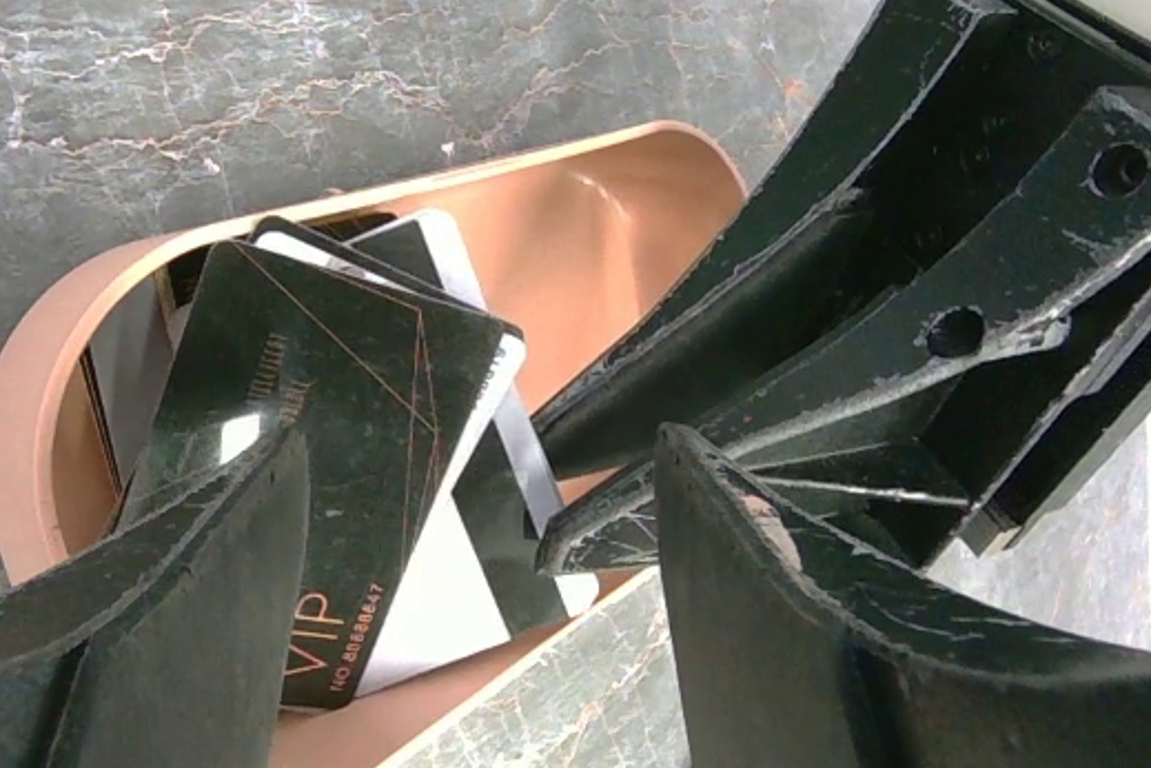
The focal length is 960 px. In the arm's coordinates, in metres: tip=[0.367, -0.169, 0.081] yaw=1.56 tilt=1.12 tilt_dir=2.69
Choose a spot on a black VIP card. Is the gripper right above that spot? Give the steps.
Black VIP card: pixel (347, 358)
Where the gripper would land: (416, 445)
Offset right in the image: about -0.010 m
Offset up in the image: about 0.015 m
Image right, in the arm's axes = (cos(yaw), sin(yaw)) = (cos(1.56), sin(1.56)) = (0.011, 1.000)
Image up, in the arm's axes = (-sin(yaw), cos(yaw)) = (-1.000, 0.011)
Move = offset right * image right + offset up * image up = -0.010 * (0.011, 1.000) + 0.015 * (-1.000, 0.011) = (-0.015, -0.010) m
Target = tip + move = (0.367, -0.169) + (-0.015, -0.010) = (0.352, -0.179) m
Distance to move = sqrt((-0.015)^2 + (-0.010)^2) = 0.018 m
Lined up (within 0.02 m)? 0.018 < 0.02, so yes
